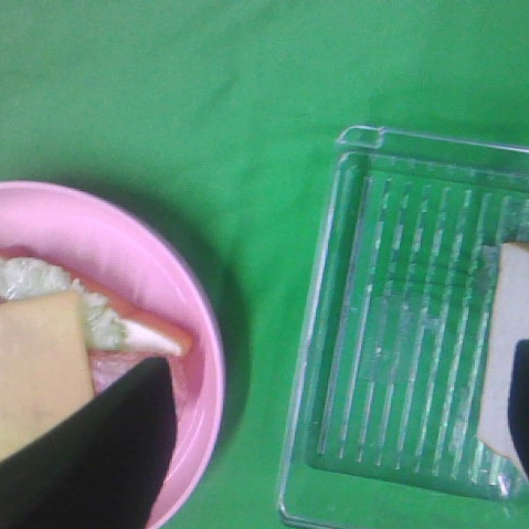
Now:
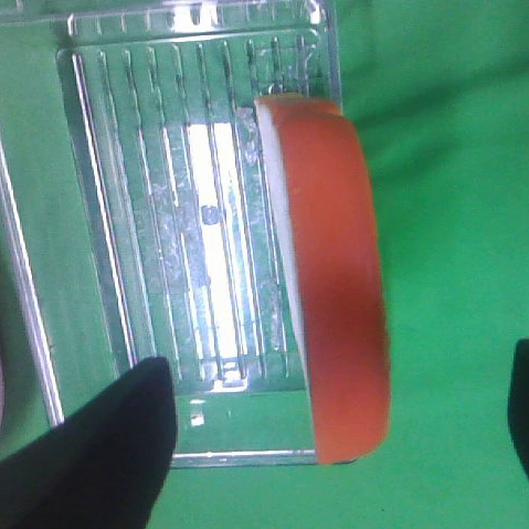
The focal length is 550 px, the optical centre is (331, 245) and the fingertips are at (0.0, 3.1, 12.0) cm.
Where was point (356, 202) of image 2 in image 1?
out of view
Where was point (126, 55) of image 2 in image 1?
[407, 185]
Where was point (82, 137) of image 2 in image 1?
[350, 234]
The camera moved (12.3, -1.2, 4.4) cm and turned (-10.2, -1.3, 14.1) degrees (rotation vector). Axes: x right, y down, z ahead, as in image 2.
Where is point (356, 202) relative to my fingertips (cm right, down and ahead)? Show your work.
Match in image 1: out of view, so can't triangulate
Depth by eye ≈ 13.0 cm
Right of the camera = (x − centre x) × depth ÷ focal length = (356 − 331) × 13.0 ÷ 550 = 0.6 cm
Down from the camera = (y − centre y) × depth ÷ focal length = (202 − 245) × 13.0 ÷ 550 = -1.0 cm
Offset = (right, down, depth) − fingertips = (0.6, -1.0, 13.0) − (0.0, 3.1, 12.0) = (0.6, -4.1, 1.0) cm
Between the fingers? no
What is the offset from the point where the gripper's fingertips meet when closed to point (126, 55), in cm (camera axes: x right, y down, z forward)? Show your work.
Match in image 1: (407, 185)
Lens distortion: small
With the camera's turn undone = (407, 185) rotated by (10.2, 1.3, -14.1) degrees = (393, 64)
Parallax in x = 393 − 126 = 267 px
Pixels from centre = 393 − 331 = 62 px
Depth = (focal length × move right − pixels from centre × move ahead) ÷ parallax = (550 × 12.3 − 62 × 4.4) ÷ 267 = (6765 − 272.8) ÷ 267 = 6492.2 ÷ 267 = 24.3 cm
Right of the camera ≈ -8.9 cm
Down from the camera ≈ -8.3 cm
Offset = (right, down, depth) − fingertips = (-8.9, -8.3, 24.3) − (0.0, 3.1, 12.0) = (-8.9, -11.4, 12.3) cm
Between the fingers? no
